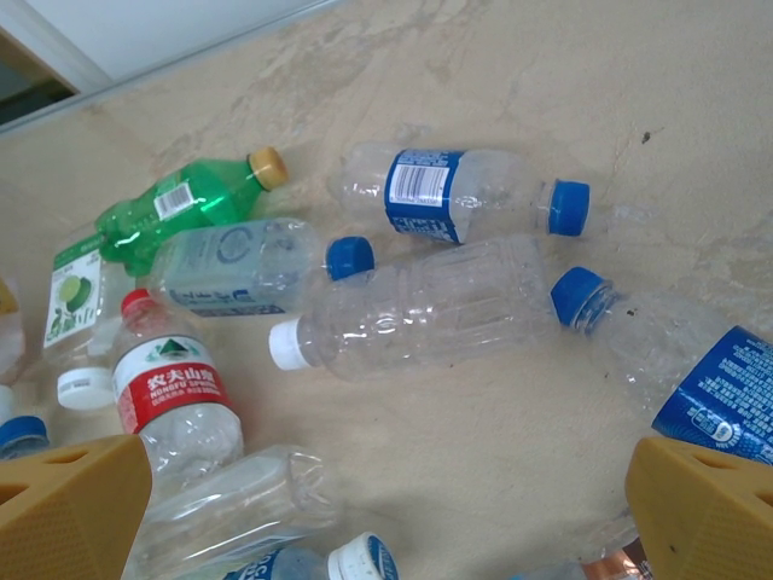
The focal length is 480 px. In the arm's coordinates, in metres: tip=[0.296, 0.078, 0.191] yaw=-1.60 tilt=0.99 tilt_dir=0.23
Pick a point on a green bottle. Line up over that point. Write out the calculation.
Green bottle: pixel (213, 192)
Spot straight below the gripper: (515, 503)
Gap right in the picture ≈ -0.189 m
Gap up in the picture ≈ 0.212 m
Picture right, in the arm's axes = (cos(yaw), sin(yaw)) = (cos(-1.60), sin(-1.60)) = (-0.029, -1.000)
Picture up, in the arm's axes = (-sin(yaw), cos(yaw)) = (1.000, -0.029)
Move = gap right × picture right + gap up × picture up = -0.189 × (-0.029, -1.000) + 0.212 × (1.000, -0.029) = (0.217, 0.183) m
Target = tip + move = (0.296, 0.078) + (0.217, 0.183) = (0.513, 0.261) m
Length of the move = √(0.217² + 0.183²) = 0.284 m
Lined up already (within 0.02 m)? 0.284 ≥ 0.02, so no
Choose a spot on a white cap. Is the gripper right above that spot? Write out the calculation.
White cap: pixel (85, 389)
Spot straight below the gripper: (515, 503)
Gap right in the picture ≈ -0.295 m
Gap up in the picture ≈ 0.077 m
Picture right, in the arm's axes = (cos(yaw), sin(yaw)) = (cos(-1.60), sin(-1.60)) = (-0.029, -1.000)
Picture up, in the arm's axes = (-sin(yaw), cos(yaw)) = (1.000, -0.029)
Move = gap right × picture right + gap up × picture up = -0.295 × (-0.029, -1.000) + 0.077 × (1.000, -0.029) = (0.086, 0.293) m
Target = tip + move = (0.296, 0.078) + (0.086, 0.293) = (0.382, 0.371) m
Length of the move = √(0.086² + 0.293²) = 0.305 m
Lined up (within 0.02 m)? 0.305 ≥ 0.02, so no
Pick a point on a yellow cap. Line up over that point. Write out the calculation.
Yellow cap: pixel (267, 163)
Spot straight below the gripper: (515, 503)
Gap right in the picture ≈ -0.150 m
Gap up in the picture ≈ 0.233 m
Picture right, in the arm's axes = (cos(yaw), sin(yaw)) = (cos(-1.60), sin(-1.60)) = (-0.029, -1.000)
Picture up, in the arm's axes = (-sin(yaw), cos(yaw)) = (1.000, -0.029)
Move = gap right × picture right + gap up × picture up = -0.150 × (-0.029, -1.000) + 0.233 × (1.000, -0.029) = (0.237, 0.143) m
Target = tip + move = (0.296, 0.078) + (0.237, 0.143) = (0.533, 0.221) m
Length of the move = √(0.237² + 0.143²) = 0.277 m
Lined up already (within 0.02 m)? 0.277 ≥ 0.02, so no
